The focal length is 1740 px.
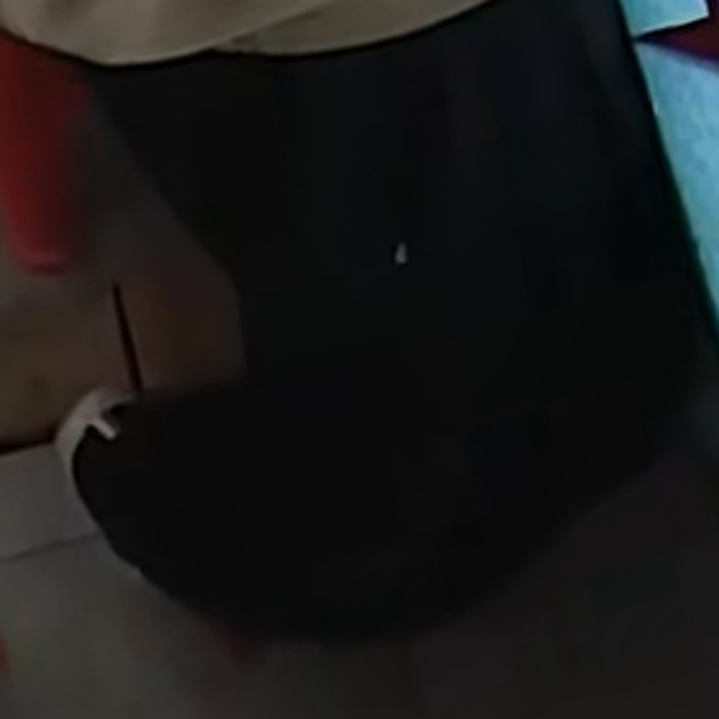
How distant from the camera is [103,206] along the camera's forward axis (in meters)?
1.49

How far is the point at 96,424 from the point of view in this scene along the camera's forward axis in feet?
3.79

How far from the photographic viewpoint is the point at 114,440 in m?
1.17

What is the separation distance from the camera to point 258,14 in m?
0.41

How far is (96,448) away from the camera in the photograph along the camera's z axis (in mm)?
1156
